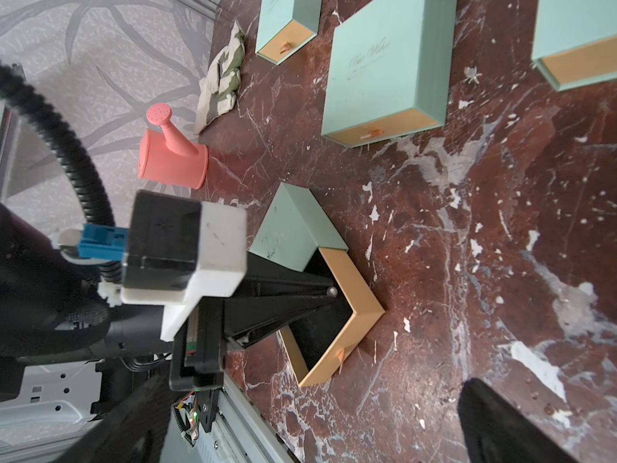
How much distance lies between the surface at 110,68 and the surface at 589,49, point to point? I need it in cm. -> 85.1 centimeters
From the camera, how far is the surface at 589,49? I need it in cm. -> 11.6 centimeters
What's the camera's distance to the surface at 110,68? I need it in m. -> 0.677 meters
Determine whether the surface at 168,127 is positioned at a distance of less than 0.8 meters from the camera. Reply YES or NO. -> YES
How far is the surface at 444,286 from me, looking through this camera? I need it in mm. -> 188 millimeters
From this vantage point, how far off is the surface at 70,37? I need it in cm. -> 63.4 centimeters
